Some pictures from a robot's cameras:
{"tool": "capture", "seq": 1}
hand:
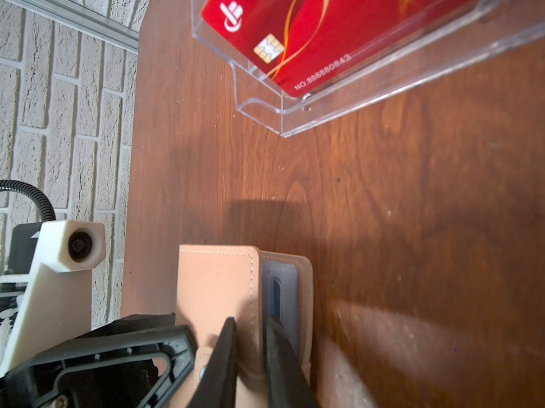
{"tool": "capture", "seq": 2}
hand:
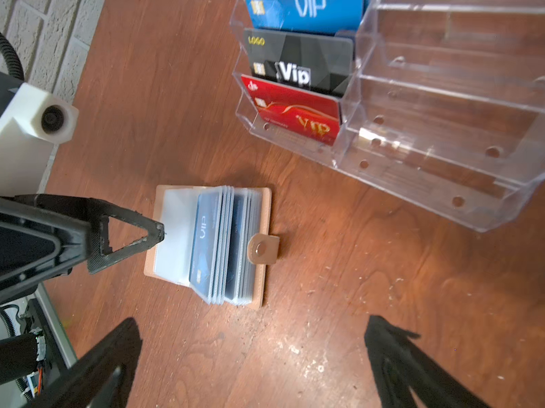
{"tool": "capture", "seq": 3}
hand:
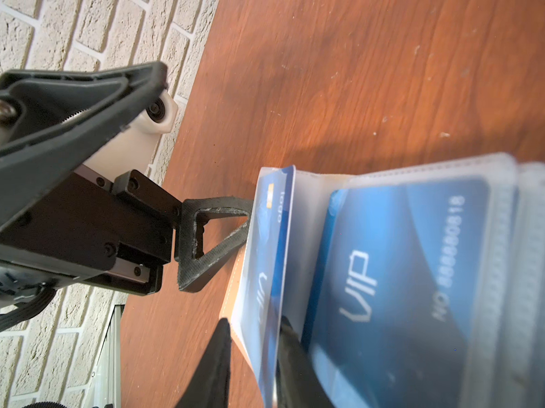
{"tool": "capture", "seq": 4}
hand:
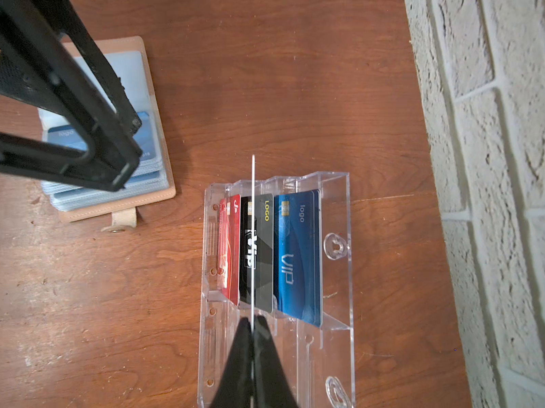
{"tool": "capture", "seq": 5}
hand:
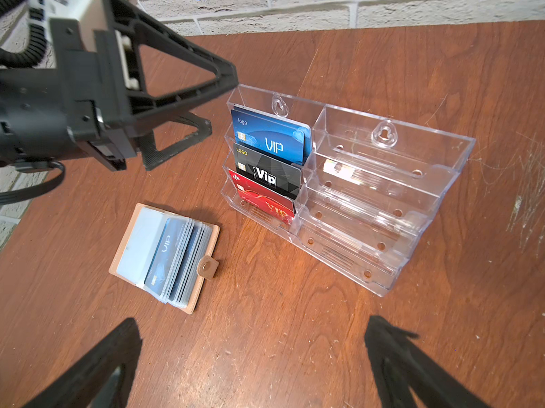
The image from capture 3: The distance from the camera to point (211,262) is 0.155 m.
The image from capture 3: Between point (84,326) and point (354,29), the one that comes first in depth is point (354,29).
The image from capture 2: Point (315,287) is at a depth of 0.193 m.
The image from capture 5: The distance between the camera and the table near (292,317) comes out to 0.243 m.
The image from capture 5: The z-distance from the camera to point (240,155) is 0.249 m.
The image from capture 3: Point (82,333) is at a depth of 0.493 m.
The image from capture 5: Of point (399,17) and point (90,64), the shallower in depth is point (90,64).
